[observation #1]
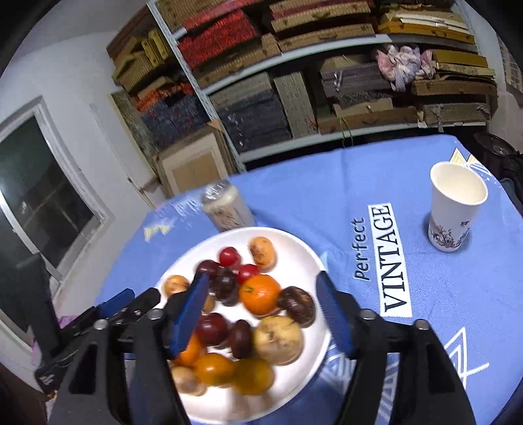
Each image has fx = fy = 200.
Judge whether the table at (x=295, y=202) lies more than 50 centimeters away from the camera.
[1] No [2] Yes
1
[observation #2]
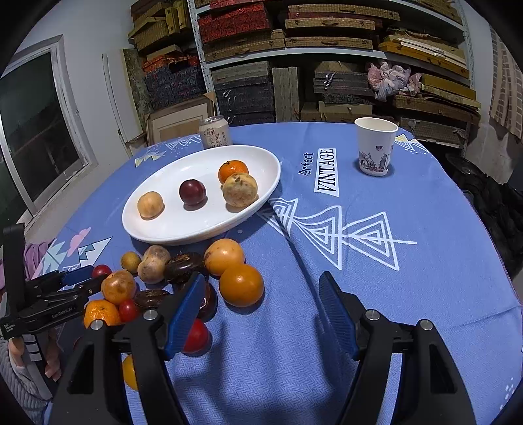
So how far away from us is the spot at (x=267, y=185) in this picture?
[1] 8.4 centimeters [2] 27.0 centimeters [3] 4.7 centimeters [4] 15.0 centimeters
2
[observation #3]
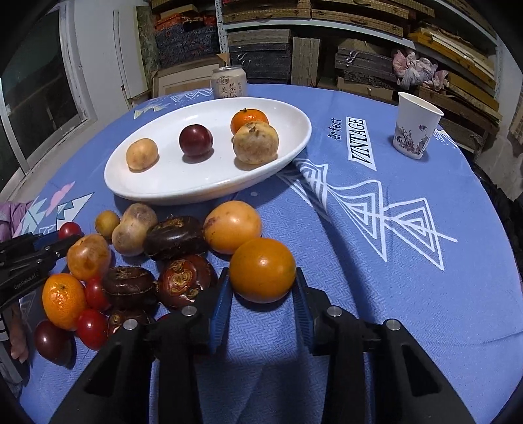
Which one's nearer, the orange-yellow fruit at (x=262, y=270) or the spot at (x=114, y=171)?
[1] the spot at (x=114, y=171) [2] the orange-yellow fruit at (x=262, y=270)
2
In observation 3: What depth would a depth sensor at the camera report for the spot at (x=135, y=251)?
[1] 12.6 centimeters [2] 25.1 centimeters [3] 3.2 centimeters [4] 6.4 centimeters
1
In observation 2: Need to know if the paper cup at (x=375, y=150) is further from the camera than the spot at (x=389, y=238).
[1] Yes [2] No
1
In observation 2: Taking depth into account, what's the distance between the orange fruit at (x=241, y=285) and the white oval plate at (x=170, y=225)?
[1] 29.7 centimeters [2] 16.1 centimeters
2
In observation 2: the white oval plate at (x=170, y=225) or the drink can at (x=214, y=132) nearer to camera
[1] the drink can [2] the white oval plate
2
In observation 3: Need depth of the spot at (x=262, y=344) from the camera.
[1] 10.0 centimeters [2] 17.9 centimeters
1
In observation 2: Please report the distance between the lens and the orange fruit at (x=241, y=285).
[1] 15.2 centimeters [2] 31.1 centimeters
1
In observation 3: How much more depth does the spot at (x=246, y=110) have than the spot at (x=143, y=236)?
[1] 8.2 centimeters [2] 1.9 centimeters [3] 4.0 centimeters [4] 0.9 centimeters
1
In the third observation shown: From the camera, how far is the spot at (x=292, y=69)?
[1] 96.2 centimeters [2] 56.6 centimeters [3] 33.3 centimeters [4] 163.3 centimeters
1
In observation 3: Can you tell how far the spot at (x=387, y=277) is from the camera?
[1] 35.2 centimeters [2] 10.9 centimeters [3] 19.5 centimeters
2
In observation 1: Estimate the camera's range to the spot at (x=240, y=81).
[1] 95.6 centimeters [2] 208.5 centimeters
1
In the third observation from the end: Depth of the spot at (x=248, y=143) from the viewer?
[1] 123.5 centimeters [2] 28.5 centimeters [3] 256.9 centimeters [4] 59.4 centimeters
1
